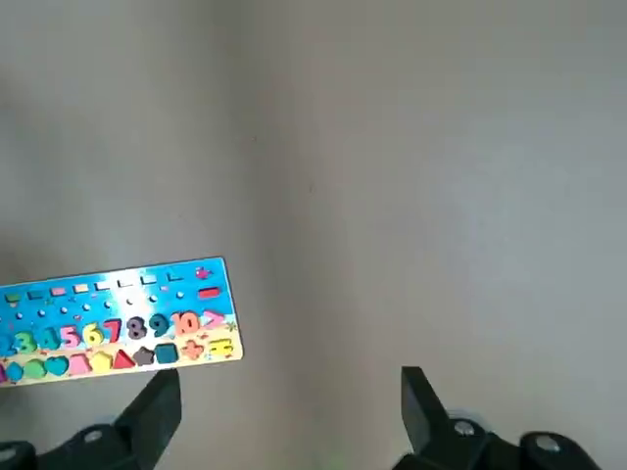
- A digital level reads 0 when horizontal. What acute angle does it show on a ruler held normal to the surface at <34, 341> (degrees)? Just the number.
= 89
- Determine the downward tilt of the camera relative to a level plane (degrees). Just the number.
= 77
